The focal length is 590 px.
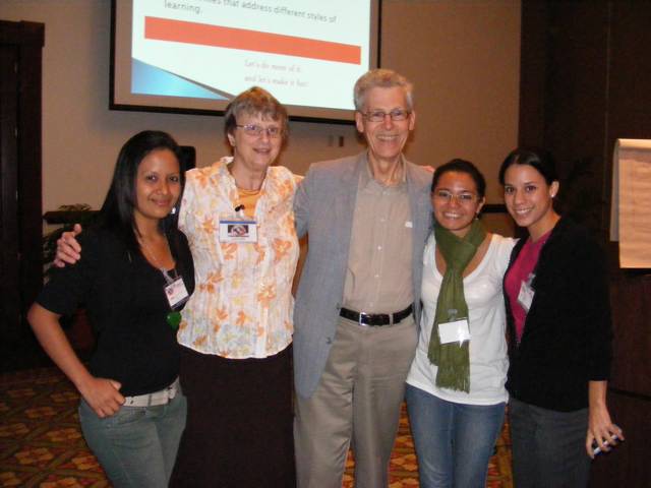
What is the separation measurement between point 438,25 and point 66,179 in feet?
14.2

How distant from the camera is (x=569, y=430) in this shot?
184 centimetres

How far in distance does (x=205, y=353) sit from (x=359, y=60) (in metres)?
4.40

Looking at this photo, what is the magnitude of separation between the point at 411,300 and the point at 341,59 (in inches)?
153

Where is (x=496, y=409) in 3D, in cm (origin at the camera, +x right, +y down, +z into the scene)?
(60, 58, 207)

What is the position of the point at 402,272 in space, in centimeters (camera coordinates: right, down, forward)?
(29, 11, 226)

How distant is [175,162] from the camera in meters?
1.84

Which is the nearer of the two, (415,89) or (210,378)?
(210,378)

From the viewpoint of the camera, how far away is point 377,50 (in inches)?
231

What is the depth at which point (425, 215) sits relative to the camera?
90.2 inches

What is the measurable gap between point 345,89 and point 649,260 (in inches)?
159

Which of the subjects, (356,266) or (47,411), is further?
(47,411)

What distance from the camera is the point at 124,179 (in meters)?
1.71

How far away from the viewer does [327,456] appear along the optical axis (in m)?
2.27

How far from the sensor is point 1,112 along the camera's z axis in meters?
4.69

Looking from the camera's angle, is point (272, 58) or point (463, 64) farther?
point (463, 64)

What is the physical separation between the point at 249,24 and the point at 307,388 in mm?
3867

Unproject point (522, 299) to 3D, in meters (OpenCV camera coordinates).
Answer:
(0.64, 0.18, 1.92)

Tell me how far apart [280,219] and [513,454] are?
1147mm

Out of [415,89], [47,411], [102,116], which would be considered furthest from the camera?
[415,89]

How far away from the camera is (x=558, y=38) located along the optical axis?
23.7 ft

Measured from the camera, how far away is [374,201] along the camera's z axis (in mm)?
2303

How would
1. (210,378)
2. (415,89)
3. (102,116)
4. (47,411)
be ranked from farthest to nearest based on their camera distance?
(415,89)
(102,116)
(47,411)
(210,378)
